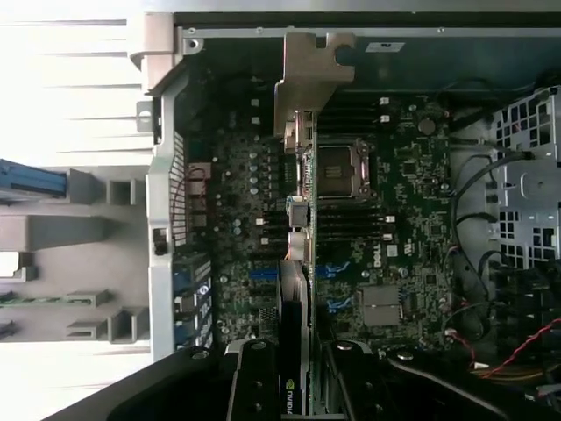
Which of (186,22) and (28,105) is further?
(28,105)

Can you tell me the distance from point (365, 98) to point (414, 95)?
0.060 meters

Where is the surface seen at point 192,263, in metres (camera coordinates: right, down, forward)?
(-0.074, 0.042, 0.293)

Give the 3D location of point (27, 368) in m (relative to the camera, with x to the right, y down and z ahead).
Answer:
(-0.300, 0.184, 0.407)

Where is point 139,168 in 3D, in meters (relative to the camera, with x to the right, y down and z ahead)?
(-0.168, -0.055, 0.414)

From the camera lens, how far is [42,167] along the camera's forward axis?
0.413 meters

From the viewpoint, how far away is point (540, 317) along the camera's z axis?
1.095ft

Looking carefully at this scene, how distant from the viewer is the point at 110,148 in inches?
16.41

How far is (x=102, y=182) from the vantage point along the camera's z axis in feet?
1.347

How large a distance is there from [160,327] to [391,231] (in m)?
0.268

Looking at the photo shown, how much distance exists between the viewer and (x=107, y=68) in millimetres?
418

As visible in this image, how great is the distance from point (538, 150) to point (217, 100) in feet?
1.148

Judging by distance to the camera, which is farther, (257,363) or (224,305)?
(224,305)

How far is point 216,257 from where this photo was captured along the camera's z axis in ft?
1.311

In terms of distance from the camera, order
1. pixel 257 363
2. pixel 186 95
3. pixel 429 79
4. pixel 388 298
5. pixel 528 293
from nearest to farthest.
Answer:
pixel 257 363 → pixel 186 95 → pixel 528 293 → pixel 429 79 → pixel 388 298

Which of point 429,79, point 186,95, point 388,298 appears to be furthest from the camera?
point 388,298

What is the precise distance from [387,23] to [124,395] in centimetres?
28.3

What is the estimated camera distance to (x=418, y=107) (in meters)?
0.410

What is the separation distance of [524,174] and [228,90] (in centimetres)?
31.4

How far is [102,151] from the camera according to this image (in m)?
0.417

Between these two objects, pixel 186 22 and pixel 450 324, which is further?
pixel 450 324

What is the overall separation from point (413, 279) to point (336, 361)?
341mm

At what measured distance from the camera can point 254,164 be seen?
0.401 metres
